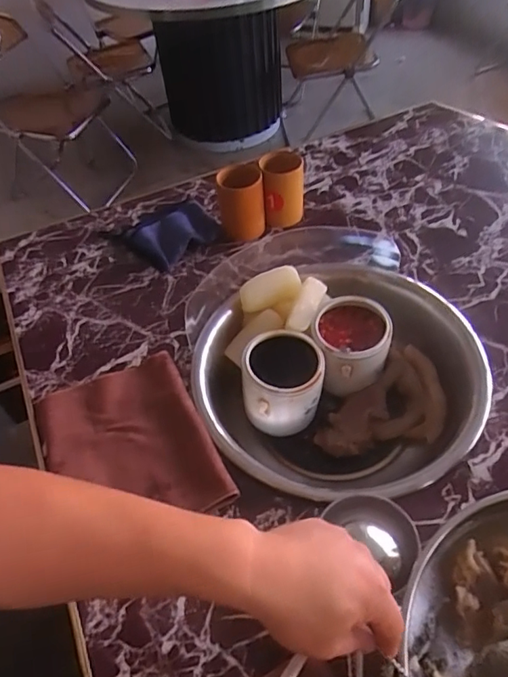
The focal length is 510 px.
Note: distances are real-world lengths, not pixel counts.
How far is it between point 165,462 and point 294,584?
0.417 meters

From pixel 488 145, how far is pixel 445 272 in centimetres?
42.8

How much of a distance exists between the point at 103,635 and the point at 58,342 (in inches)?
17.80

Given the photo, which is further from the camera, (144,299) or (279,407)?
(144,299)

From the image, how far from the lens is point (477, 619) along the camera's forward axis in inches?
19.56

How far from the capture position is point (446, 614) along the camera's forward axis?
19.87 inches

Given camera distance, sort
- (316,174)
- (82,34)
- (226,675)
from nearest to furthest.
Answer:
1. (226,675)
2. (316,174)
3. (82,34)

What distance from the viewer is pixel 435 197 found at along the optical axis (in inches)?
40.23

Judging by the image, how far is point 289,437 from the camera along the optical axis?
841mm

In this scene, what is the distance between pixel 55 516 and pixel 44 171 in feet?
8.292

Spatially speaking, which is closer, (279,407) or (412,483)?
(412,483)

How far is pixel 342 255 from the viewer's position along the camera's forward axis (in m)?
0.901

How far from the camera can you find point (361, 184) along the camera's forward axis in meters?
1.070

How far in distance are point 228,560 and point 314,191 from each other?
0.874m

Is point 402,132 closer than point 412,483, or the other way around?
point 412,483

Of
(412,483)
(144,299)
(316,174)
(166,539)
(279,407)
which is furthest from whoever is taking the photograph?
(316,174)

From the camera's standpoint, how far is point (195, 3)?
1.914 m

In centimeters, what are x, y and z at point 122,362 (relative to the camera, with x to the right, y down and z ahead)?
(-21.1, 3.9, 81.3)

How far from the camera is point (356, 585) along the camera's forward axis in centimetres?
34.6

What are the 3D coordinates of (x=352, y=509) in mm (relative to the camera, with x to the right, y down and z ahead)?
(117, 203, 602)

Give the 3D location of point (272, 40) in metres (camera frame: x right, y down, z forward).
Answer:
(0.083, -1.334, 2.267)

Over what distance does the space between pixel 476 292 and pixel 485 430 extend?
26.9 cm

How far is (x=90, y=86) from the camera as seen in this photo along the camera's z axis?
7.920 ft
